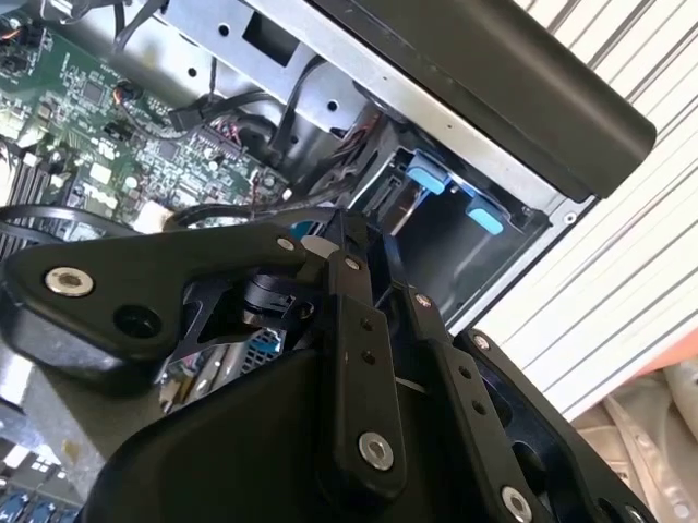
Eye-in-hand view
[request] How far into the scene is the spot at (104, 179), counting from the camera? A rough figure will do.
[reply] 32 cm
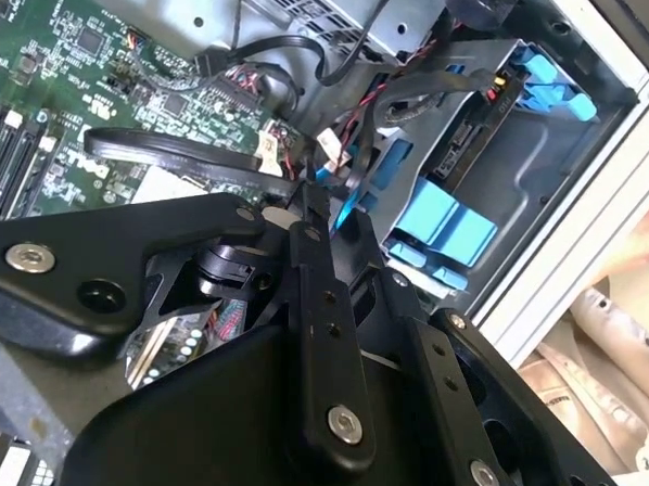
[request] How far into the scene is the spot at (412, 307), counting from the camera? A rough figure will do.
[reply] 11 cm
